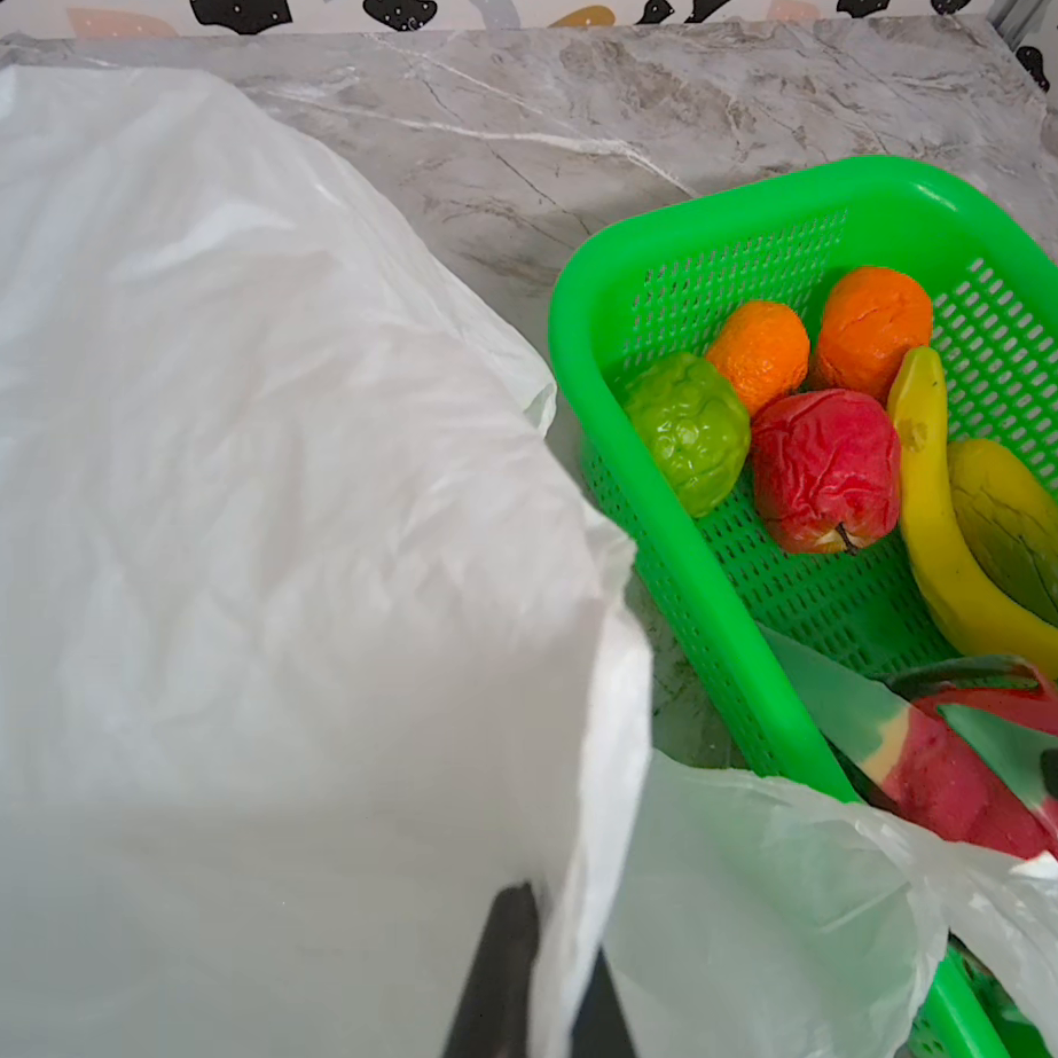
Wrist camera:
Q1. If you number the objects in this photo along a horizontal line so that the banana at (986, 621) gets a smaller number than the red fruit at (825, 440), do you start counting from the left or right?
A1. Right

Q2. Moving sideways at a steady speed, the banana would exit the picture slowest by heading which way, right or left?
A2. Left

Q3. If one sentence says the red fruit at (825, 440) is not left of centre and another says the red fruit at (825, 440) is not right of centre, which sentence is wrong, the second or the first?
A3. The second

